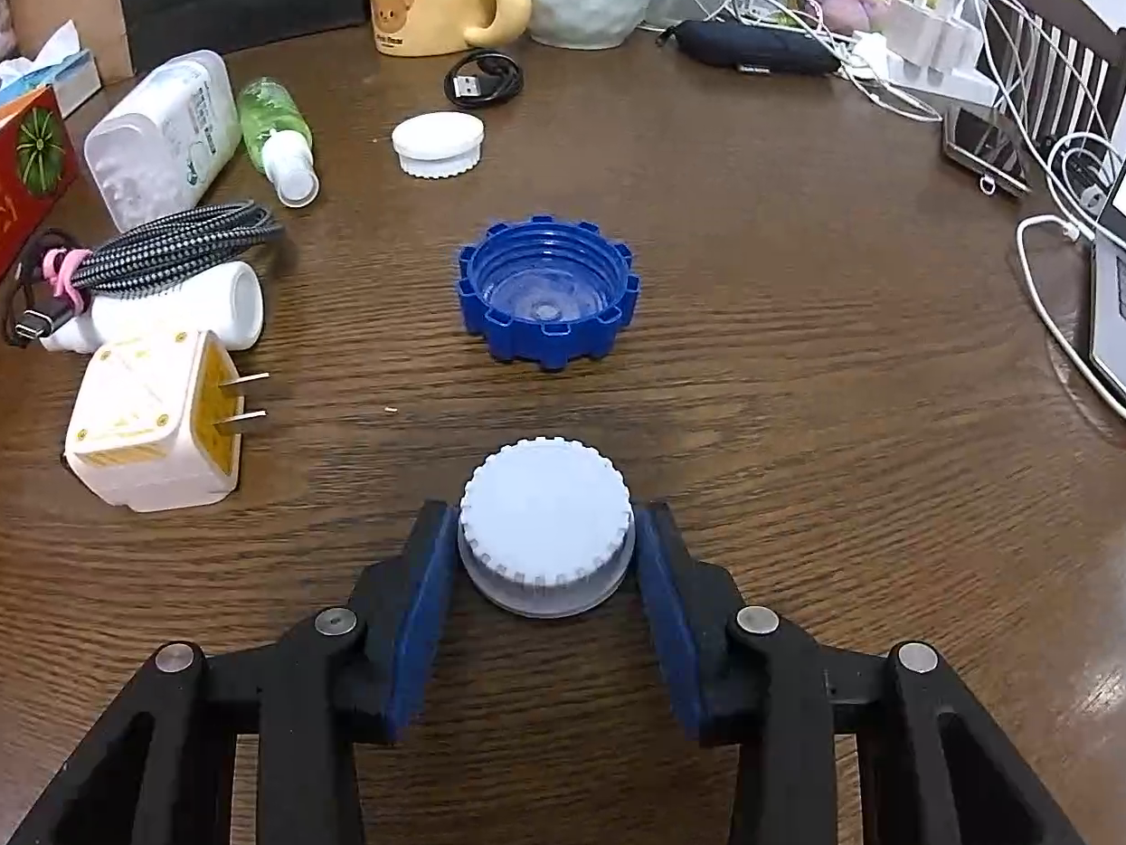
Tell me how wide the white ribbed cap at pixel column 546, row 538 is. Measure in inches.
1.4in
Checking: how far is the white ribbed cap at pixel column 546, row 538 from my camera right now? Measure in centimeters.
11.1cm
